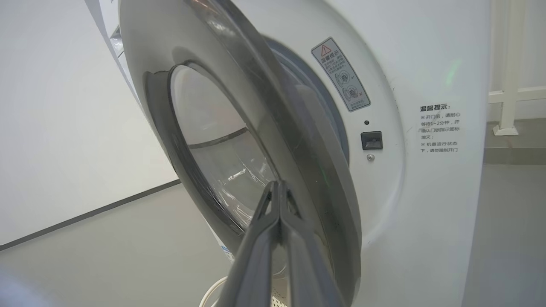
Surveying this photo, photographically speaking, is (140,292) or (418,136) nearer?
(418,136)

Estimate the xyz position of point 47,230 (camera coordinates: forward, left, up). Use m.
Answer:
(1.532, 1.719, -0.590)

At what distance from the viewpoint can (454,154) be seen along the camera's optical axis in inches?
6.58

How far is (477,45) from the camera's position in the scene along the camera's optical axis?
5.11 inches

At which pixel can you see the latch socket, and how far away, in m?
(370, 140), 0.219 m

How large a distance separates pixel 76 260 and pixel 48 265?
0.236 metres

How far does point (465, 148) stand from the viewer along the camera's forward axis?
0.161 meters

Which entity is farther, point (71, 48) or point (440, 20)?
point (71, 48)

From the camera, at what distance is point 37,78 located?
1276 millimetres

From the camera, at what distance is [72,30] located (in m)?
1.271

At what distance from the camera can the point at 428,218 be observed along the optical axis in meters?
0.205

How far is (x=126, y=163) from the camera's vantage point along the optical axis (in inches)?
62.80

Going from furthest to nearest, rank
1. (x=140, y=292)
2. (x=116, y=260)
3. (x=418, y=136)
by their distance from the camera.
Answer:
1. (x=116, y=260)
2. (x=140, y=292)
3. (x=418, y=136)

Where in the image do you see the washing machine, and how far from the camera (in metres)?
[434, 204], 0.195 metres

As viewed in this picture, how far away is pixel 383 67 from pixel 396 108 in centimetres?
3.8

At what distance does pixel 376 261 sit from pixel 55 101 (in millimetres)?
1962

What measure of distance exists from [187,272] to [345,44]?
0.894 metres

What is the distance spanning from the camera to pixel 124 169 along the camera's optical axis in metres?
1.600

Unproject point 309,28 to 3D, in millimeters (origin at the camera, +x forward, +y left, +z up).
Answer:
(199, -36, 119)
